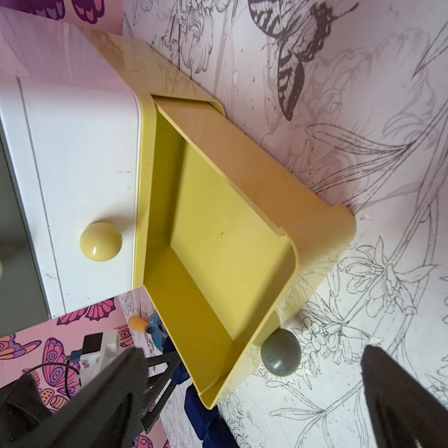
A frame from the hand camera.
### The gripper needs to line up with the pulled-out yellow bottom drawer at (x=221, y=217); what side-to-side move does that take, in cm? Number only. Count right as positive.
-3.1

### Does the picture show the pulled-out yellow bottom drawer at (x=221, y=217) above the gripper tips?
yes

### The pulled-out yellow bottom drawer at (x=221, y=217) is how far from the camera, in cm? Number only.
24.0

